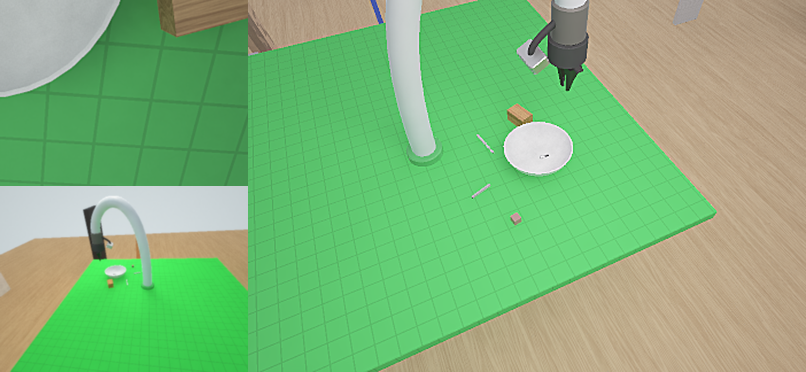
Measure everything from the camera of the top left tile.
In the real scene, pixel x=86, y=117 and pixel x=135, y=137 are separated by 4.3 cm, point to point.
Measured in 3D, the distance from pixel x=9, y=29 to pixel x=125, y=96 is 9.8 cm.
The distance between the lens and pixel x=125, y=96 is 27.3 cm.
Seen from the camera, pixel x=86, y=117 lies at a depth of 27.2 cm.
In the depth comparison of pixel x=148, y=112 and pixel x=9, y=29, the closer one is pixel x=9, y=29.
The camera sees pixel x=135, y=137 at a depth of 28.5 cm.
